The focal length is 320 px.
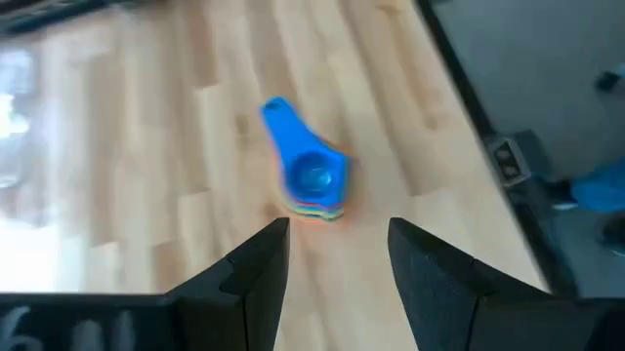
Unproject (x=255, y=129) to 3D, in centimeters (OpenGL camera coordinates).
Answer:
(-7.5, 6.2, -39.9)

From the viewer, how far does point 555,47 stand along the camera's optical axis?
1196mm

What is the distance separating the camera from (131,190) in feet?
1.306

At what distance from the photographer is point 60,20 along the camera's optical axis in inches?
19.65

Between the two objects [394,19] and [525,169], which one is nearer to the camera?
[525,169]

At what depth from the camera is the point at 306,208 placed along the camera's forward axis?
29.5 centimetres

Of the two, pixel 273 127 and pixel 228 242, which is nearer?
pixel 273 127

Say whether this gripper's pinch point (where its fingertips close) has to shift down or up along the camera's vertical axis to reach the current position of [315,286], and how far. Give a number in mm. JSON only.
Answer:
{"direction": "down", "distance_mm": 96}

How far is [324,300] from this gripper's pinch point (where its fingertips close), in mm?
247

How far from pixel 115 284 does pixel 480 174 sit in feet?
1.426

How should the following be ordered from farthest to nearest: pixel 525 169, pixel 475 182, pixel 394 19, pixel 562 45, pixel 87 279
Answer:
1. pixel 562 45
2. pixel 394 19
3. pixel 87 279
4. pixel 475 182
5. pixel 525 169

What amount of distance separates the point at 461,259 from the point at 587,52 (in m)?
1.561

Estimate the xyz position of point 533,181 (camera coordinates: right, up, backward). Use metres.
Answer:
(0.207, -0.004, -0.296)

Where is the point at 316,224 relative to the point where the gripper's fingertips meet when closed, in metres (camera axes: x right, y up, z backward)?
(-0.008, -0.033, -0.244)

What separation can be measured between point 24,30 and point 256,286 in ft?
2.214

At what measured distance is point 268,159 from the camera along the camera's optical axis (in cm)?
38.5

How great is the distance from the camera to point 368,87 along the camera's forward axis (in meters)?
0.395

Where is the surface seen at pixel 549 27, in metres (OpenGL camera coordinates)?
(0.914, 0.587, -1.218)

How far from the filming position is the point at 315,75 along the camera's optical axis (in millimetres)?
410

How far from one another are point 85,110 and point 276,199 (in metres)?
0.315

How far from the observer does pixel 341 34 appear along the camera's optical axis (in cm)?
42.3

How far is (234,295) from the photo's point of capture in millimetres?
57

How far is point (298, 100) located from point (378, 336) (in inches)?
11.21

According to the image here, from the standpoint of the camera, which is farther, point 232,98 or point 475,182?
point 232,98

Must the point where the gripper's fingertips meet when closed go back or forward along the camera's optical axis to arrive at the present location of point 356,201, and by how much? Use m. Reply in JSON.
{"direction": "forward", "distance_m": 0.246}

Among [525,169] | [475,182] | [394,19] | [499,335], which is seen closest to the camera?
[499,335]

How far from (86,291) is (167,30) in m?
0.370
